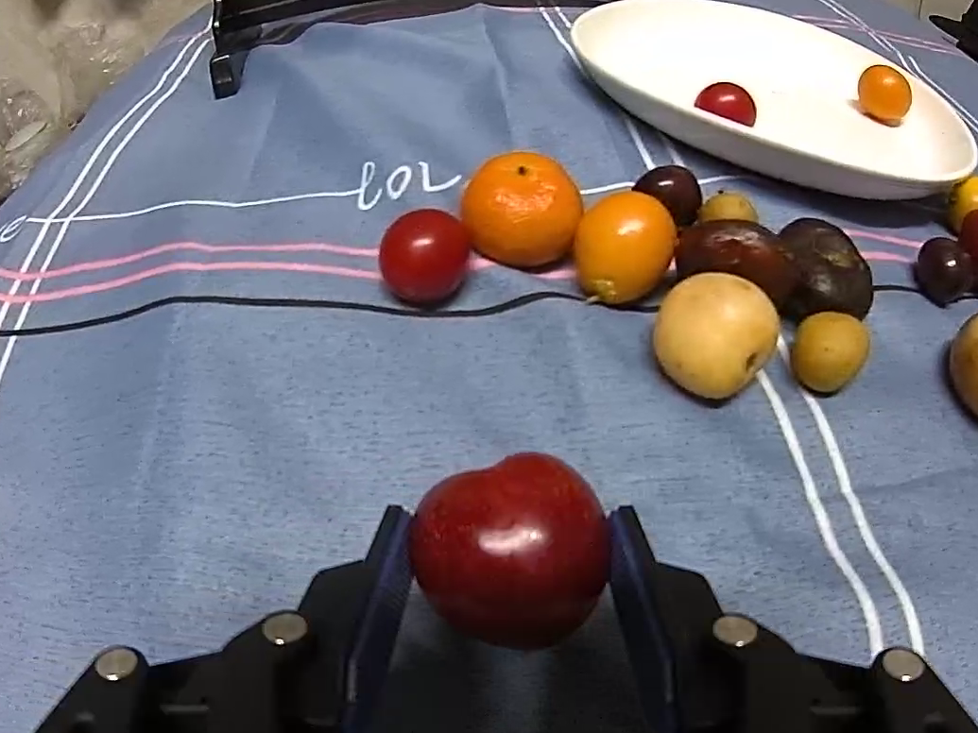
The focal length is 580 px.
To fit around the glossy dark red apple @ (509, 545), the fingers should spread 4 cm.
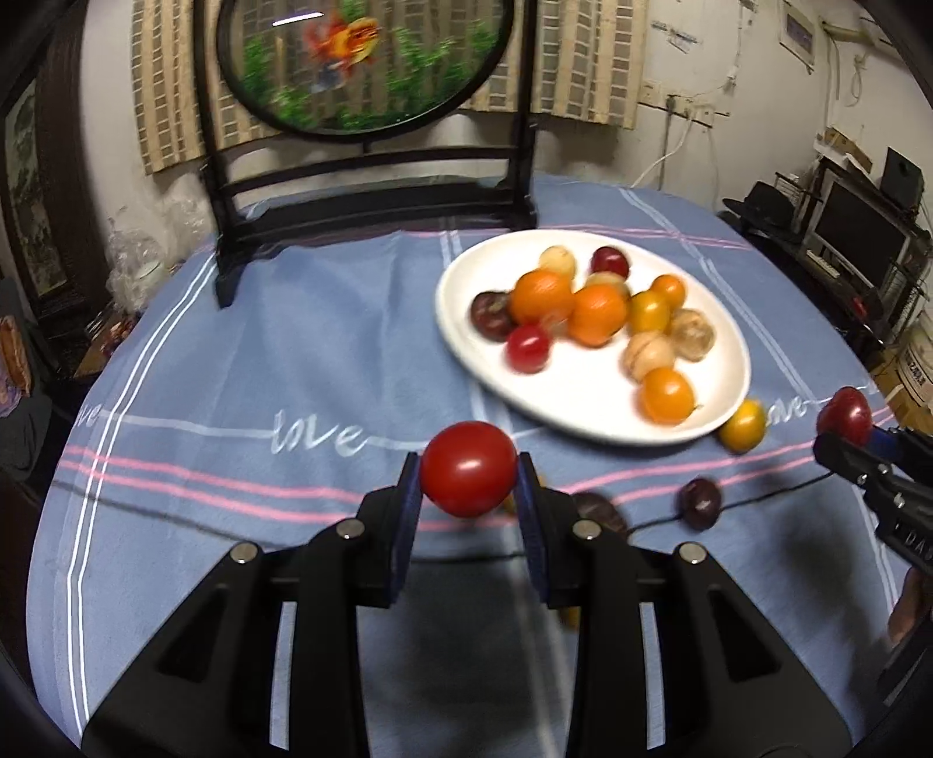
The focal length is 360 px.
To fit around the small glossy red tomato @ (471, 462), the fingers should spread 3 cm.
